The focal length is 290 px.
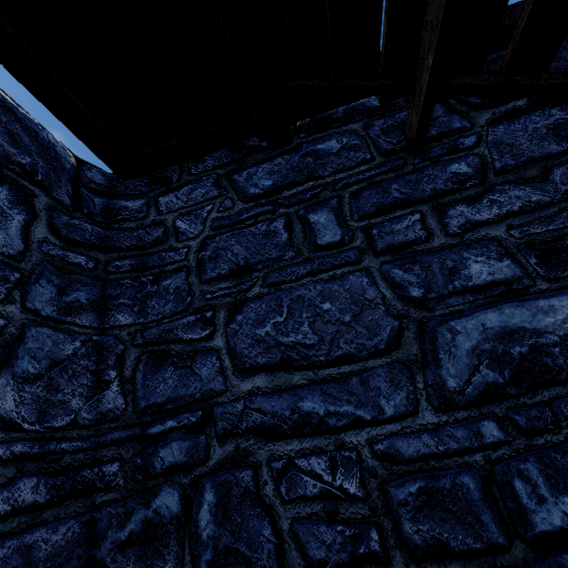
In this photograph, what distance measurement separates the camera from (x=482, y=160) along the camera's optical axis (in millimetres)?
2297

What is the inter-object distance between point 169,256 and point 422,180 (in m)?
2.23

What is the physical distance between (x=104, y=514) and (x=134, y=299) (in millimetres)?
1466

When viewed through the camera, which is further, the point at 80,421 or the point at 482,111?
the point at 482,111

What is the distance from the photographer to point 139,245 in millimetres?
2733

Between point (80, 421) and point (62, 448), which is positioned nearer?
point (62, 448)

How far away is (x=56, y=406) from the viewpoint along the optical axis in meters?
1.93

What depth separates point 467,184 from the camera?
7.38 feet

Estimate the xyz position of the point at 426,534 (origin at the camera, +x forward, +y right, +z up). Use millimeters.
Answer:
(1569, 753, -1324)

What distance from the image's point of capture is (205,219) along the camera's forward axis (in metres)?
2.69

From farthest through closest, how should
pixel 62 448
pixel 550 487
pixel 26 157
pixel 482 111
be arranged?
pixel 482 111 > pixel 26 157 > pixel 62 448 > pixel 550 487

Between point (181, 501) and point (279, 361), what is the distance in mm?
1053

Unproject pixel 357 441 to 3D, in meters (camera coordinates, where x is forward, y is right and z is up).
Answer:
(1.79, 0.44, -0.95)

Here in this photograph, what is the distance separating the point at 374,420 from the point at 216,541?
3.87ft

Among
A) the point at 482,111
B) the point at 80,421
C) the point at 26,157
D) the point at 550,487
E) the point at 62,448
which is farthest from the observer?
the point at 482,111

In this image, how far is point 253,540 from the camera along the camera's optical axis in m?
1.73

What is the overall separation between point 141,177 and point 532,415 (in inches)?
147

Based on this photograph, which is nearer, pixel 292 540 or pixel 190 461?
pixel 292 540

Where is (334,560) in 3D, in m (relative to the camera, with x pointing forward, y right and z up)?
(1.62, 0.27, -1.50)

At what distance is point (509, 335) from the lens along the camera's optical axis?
1815 mm

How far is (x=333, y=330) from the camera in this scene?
2.07 meters

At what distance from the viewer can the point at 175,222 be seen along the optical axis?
276cm

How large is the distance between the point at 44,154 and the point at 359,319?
2851mm
